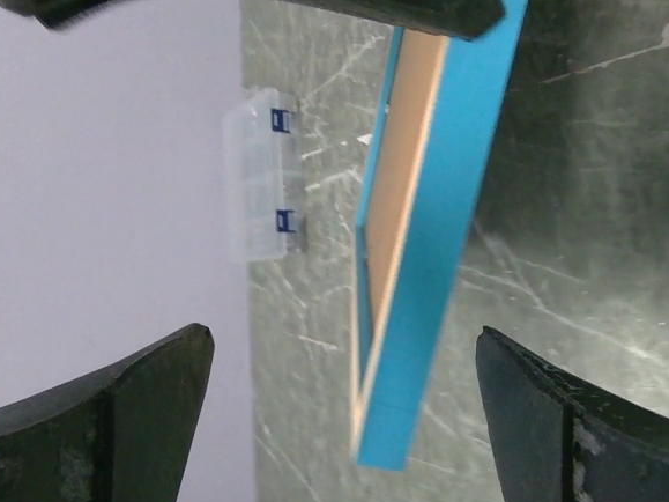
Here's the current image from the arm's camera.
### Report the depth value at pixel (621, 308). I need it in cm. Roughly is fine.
It's about 31 centimetres away.

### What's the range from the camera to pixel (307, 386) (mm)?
Roughly 621 millimetres.

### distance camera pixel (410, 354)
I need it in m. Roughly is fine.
Pixel (410, 354) sits about 0.18 metres away.

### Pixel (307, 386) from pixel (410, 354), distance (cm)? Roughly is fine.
It's about 47 centimetres.

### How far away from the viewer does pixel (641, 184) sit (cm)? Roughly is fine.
Close to 29 centimetres.

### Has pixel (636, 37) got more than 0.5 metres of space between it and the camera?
no

